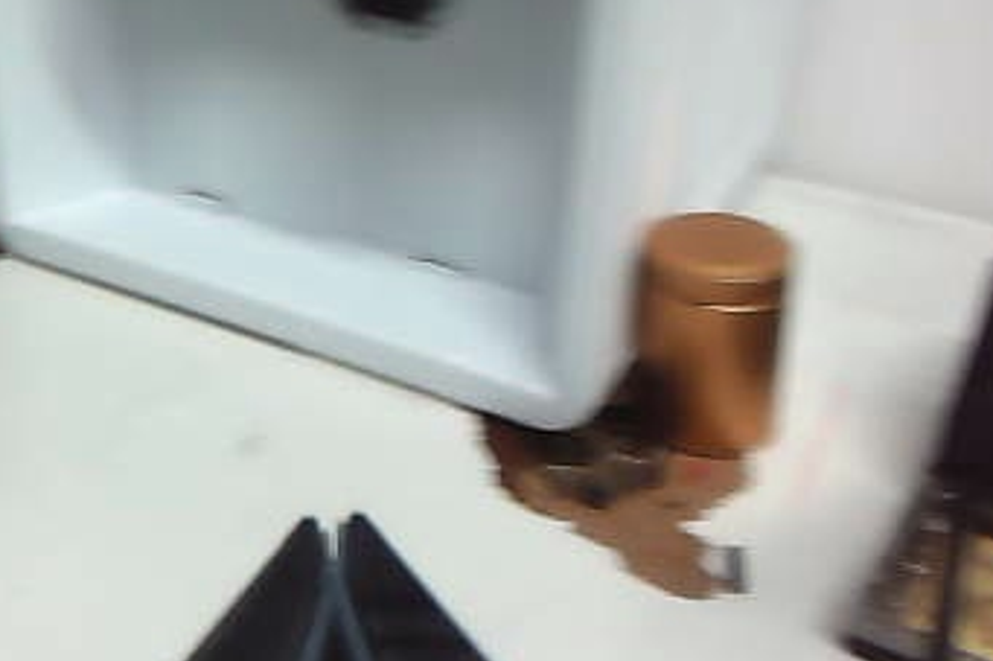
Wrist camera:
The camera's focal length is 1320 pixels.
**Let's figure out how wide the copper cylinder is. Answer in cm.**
4.3cm

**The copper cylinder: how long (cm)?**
7.8cm

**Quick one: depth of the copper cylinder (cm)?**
40.4cm

